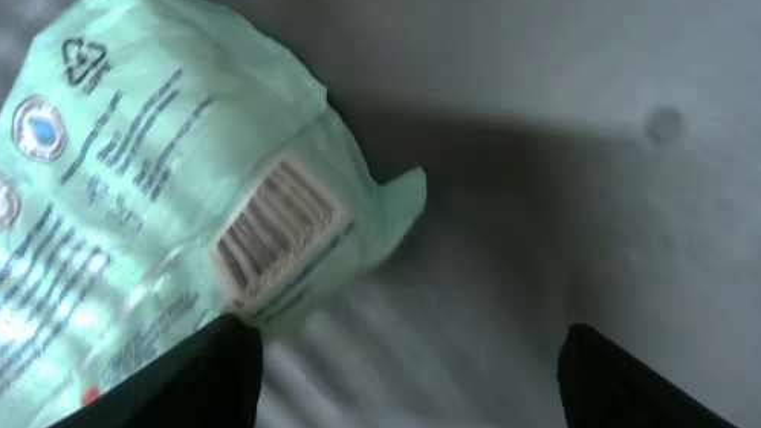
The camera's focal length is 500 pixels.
How much further along its pointing direction must the tool tip go to reach the level of the mint-green packet seen at 115,199? Round it.
Around 1 cm to go.
The mint-green packet seen at 115,199 sits on which side of the fingers, left or right?
Left, as far as I can tell.
Give the lateral move that would center the gripper on the printed barcode seen at 274,223. Round it.
Estimate: 2 cm to the left.
Do the fingers need to come up or go down in the wrist cam's view to aim at the printed barcode seen at 274,223?
It has to go up to point at the printed barcode seen at 274,223.
